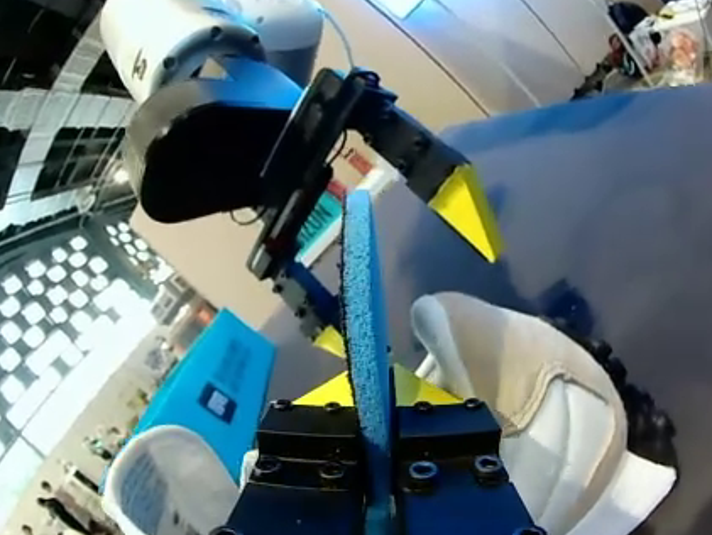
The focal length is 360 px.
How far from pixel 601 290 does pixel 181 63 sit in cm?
29.3

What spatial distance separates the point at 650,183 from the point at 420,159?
191mm

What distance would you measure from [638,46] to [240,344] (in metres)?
2.490

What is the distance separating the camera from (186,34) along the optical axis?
165mm

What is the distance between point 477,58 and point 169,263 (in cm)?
259.6

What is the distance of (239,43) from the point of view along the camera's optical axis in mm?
188

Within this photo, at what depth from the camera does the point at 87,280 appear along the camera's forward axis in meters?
5.703

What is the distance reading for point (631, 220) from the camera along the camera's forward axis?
0.622 feet

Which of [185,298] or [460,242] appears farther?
[185,298]

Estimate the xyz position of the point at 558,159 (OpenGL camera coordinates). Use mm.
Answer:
(214, 110, -322)

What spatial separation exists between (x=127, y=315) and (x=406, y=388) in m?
7.235

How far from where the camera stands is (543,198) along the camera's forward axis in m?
0.304

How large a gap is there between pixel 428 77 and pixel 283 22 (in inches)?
73.41

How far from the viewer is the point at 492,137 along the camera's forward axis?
0.540m

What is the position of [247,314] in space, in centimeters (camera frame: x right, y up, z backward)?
(-82.9, -36.6, -264.7)

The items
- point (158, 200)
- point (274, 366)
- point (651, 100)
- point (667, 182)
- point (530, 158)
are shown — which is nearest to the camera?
point (158, 200)

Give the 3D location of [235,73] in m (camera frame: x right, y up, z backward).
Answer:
(-0.065, 0.099, -0.159)

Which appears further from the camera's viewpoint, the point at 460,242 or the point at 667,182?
the point at 460,242

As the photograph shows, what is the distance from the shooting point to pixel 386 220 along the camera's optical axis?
72.8 cm

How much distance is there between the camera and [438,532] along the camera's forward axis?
5.1 centimetres

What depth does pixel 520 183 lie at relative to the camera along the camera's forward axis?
0.364 metres

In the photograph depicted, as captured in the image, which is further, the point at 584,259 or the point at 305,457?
the point at 584,259

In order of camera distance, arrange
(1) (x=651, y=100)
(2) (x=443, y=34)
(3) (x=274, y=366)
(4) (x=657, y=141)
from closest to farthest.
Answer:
(4) (x=657, y=141) → (1) (x=651, y=100) → (3) (x=274, y=366) → (2) (x=443, y=34)
